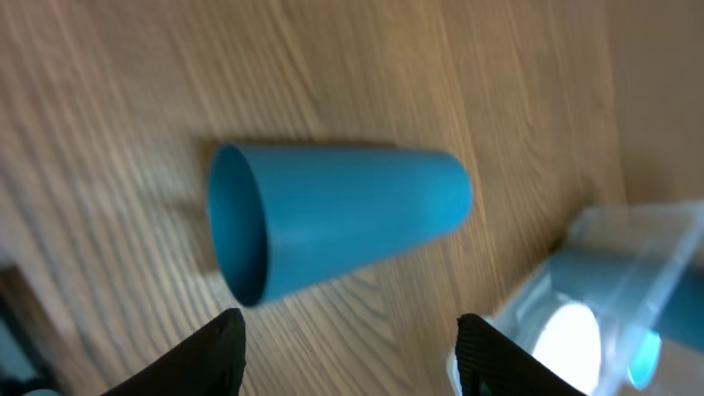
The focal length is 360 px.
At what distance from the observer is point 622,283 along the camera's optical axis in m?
0.36

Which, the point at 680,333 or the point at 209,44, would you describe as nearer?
the point at 209,44

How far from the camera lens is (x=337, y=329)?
283 mm

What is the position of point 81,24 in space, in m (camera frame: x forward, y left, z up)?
(0.184, 0.142, 0.091)

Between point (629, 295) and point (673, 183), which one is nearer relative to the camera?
point (629, 295)

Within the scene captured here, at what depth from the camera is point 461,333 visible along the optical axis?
0.09 metres

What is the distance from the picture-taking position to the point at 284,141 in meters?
0.25

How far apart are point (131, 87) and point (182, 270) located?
0.11 m

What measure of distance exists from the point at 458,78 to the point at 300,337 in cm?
27.7

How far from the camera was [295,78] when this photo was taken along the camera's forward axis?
253 millimetres

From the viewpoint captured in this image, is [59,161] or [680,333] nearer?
[59,161]

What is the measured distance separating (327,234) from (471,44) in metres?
0.28

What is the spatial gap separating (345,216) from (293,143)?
0.278 ft

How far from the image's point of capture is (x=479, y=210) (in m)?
0.38

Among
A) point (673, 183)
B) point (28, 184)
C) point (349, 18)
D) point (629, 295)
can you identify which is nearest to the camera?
point (28, 184)

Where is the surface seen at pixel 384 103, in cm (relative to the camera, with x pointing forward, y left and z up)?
(30.0, -2.6, 8.0)

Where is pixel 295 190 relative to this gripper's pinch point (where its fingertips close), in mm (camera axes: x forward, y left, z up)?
(85, 28, 38)

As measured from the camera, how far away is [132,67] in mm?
198

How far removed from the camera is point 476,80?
36.6 centimetres

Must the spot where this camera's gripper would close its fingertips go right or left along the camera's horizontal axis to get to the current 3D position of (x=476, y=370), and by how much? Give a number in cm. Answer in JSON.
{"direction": "right", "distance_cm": 2.9}

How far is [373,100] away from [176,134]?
152 mm

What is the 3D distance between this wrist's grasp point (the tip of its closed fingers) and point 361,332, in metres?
0.22

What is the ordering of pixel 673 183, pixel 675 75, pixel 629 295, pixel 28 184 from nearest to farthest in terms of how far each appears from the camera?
pixel 28 184 < pixel 629 295 < pixel 675 75 < pixel 673 183

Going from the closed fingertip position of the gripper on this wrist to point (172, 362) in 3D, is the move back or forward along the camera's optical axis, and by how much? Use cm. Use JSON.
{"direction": "back", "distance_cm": 3.0}

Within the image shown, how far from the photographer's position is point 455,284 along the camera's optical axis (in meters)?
0.36

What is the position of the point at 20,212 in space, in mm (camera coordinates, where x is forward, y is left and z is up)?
(174, 164, -7)

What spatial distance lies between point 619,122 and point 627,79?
0.07m
